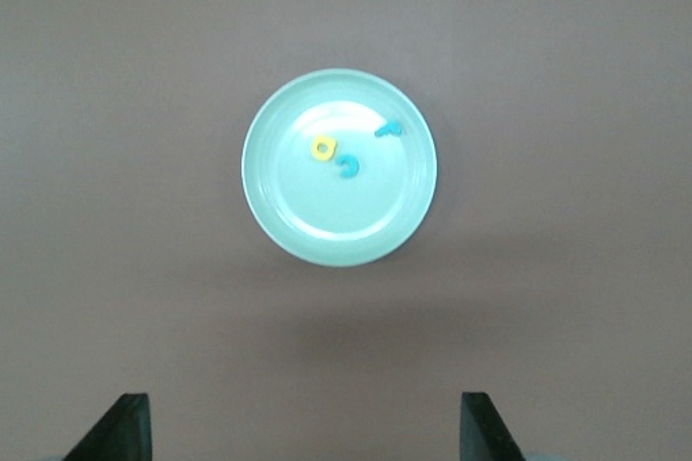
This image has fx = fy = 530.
1. How far are the fingers' ends from the mint-green plate at (311, 231)?
39.5 cm.
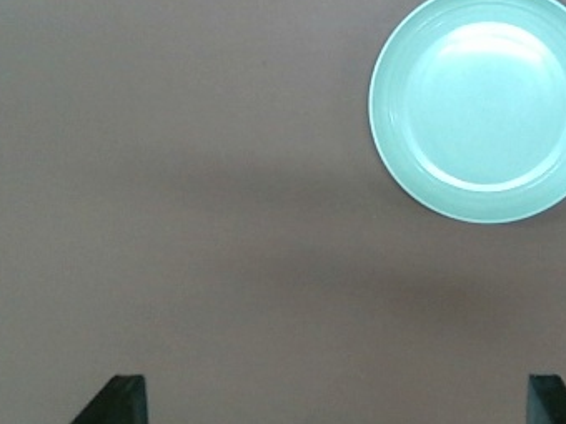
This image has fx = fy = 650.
2. How far are the fingers' ends from the green plate at (493, 107)?
41.0 cm.
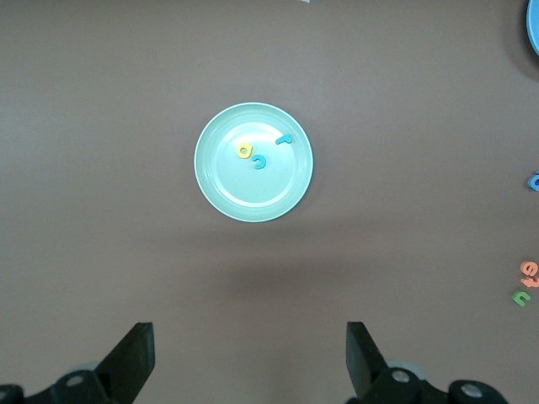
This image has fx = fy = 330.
3. How far are the fingers' ends from the green plate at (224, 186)?
42.2 cm.
